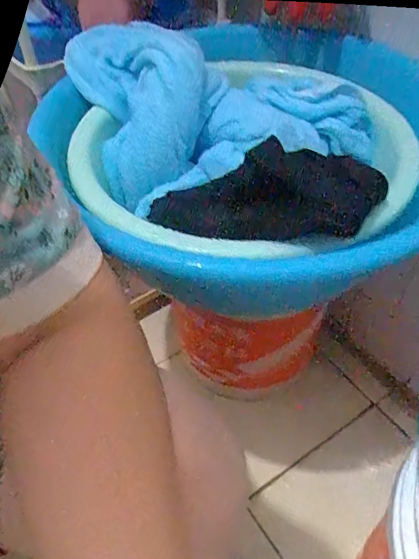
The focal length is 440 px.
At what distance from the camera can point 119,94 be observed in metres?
0.514

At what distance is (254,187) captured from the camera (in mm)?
488

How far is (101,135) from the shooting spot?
54.1 centimetres

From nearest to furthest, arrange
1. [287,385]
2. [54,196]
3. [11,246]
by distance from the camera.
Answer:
[11,246], [54,196], [287,385]

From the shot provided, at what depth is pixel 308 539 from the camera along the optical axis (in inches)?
25.98

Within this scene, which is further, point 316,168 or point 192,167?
point 192,167

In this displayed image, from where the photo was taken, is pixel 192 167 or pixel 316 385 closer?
pixel 192 167

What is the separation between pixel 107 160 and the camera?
0.549 meters

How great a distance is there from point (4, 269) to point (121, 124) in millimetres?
348

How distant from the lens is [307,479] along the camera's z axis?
2.321 ft

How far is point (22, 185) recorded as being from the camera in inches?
9.23

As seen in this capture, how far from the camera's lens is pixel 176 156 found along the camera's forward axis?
0.514m

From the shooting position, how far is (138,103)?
1.662ft

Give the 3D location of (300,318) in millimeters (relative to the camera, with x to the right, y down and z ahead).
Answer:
(133, 57, 650)

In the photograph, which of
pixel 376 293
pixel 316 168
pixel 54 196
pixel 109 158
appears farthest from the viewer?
pixel 376 293

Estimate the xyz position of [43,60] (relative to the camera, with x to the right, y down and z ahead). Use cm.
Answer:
(-20.1, -26.6, 54.1)

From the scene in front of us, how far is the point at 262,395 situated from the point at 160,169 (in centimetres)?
45.7

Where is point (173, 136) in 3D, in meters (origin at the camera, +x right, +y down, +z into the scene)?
(-0.041, -0.163, 0.506)

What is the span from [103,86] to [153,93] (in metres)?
0.069

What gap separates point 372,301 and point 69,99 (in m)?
0.479

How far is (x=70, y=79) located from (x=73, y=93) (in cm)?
1.6

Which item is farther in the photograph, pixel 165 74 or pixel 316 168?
pixel 165 74

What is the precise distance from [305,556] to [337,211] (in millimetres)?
517
